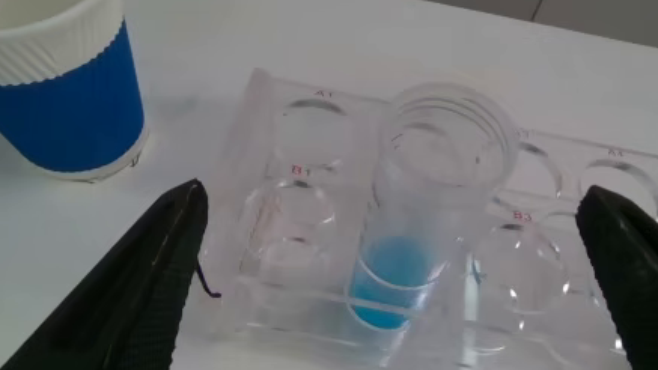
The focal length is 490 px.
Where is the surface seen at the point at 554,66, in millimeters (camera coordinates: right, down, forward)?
(140, -73, 300)

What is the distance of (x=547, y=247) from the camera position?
22.2cm

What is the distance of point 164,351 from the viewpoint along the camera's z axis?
0.091 meters

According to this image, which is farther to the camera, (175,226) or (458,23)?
(458,23)

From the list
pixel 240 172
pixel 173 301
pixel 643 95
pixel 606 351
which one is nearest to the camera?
pixel 173 301

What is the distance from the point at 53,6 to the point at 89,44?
0.82 inches

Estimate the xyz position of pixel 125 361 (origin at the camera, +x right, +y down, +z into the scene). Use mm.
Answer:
(-32, 28, 76)

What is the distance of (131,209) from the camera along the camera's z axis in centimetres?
22.6

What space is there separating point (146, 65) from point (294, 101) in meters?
0.086

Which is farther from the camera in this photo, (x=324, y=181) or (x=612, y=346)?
(x=324, y=181)

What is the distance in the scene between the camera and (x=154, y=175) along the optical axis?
0.238 m

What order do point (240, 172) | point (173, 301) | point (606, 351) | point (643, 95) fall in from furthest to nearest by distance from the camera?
point (643, 95) → point (240, 172) → point (606, 351) → point (173, 301)

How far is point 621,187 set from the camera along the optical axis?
0.250 meters

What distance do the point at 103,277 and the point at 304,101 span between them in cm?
19.8

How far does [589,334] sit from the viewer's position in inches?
7.62

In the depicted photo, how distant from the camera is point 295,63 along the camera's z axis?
0.289 meters

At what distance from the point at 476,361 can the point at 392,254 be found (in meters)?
0.072

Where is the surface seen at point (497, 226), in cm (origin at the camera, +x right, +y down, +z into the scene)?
(8.1, 2.0, 23.1)

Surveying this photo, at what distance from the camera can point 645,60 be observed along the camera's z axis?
30.8 cm

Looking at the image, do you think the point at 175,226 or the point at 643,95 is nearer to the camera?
the point at 175,226

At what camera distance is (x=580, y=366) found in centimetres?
19.0

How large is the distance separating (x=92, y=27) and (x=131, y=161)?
80 mm
